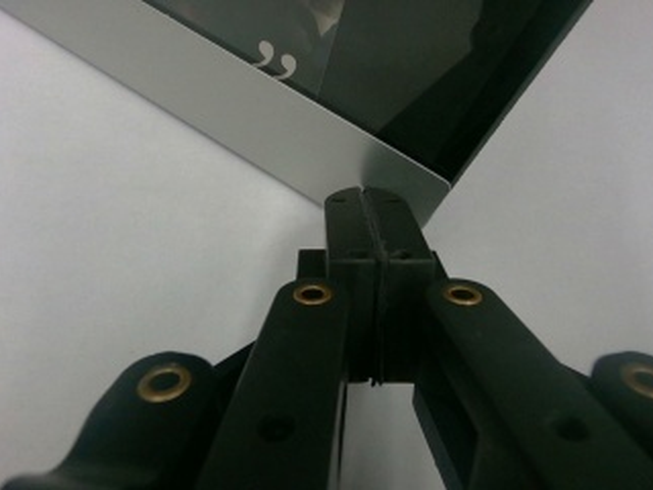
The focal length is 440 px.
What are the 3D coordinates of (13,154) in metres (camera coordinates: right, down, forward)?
(-0.080, -0.023, 0.114)

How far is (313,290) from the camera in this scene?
0.075 metres

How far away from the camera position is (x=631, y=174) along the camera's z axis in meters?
0.130

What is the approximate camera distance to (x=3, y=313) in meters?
0.100

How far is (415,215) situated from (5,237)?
9.7 cm

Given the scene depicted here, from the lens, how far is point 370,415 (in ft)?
0.330

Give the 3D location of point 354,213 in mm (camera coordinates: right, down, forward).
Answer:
(6, -7, 92)

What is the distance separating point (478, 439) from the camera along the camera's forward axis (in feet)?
0.187

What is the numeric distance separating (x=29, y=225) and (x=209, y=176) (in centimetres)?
4.4

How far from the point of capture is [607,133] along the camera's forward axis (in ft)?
0.441

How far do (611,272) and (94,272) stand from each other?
0.437 ft

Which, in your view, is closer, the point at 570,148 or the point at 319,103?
the point at 319,103

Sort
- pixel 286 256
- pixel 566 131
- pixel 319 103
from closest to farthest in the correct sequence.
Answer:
pixel 319 103 < pixel 286 256 < pixel 566 131

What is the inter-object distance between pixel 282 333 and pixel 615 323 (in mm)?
95

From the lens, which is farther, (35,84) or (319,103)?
(35,84)

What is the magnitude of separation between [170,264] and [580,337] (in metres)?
0.105

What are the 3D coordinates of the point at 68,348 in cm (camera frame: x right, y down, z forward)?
(-5.8, 2.3, 10.0)

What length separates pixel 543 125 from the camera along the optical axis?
0.133 metres

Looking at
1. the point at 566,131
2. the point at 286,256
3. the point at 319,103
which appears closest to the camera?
the point at 319,103

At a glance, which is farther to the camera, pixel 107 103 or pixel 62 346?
pixel 107 103

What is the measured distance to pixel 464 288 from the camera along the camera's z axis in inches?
2.98

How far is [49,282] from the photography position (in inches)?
4.09

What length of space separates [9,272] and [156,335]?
3.8 cm
